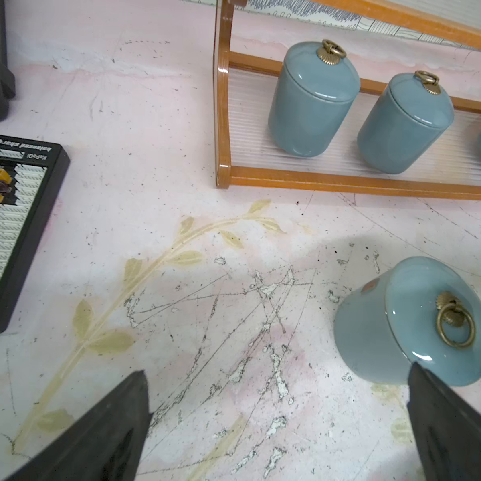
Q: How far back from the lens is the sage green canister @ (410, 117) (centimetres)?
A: That's 26.2 centimeters.
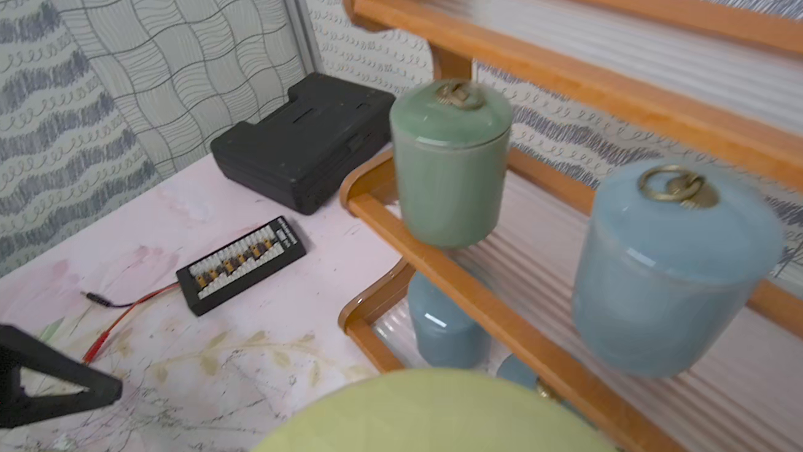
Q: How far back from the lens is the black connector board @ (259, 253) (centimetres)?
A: That's 51.2 centimeters.
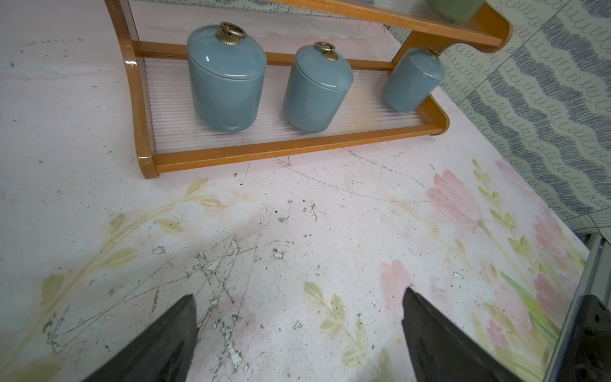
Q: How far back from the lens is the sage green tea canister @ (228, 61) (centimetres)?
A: That's 19.7 centimeters.
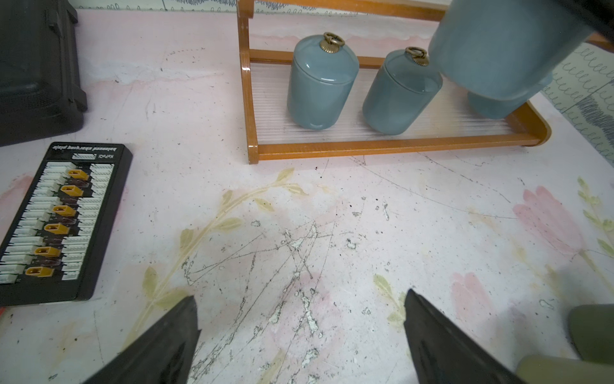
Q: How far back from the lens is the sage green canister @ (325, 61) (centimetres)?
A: That's 22.3 centimeters.
